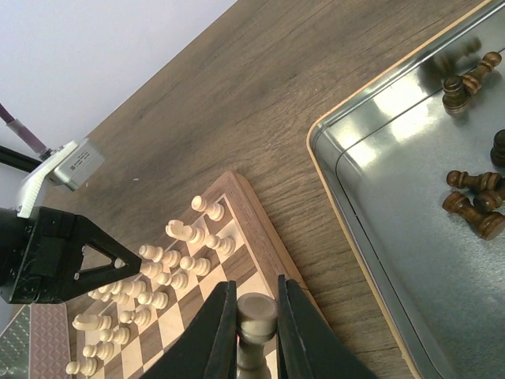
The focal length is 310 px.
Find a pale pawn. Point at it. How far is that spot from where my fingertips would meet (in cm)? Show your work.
Where the fingertips would meet: pixel (256, 300), depth ≈ 9.5 cm
Pale pawn: pixel (223, 245), depth ≈ 27.8 cm
Ahead = object depth - fingertip depth = 27.8 - 9.5 = 18.3 cm
Right of the fingertips ≈ -2.6 cm
Down from the fingertips ≈ 1.6 cm
Distance = √(ahead² + right² + down²) = √(18.3² + (-2.6)² + 1.6²) = 18.6 cm
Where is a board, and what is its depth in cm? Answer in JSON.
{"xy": [260, 258], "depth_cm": 25.2}
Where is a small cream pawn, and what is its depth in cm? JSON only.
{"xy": [215, 211], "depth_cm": 29.3}
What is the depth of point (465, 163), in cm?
20.6
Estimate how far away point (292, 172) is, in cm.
29.8
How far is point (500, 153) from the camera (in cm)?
18.5
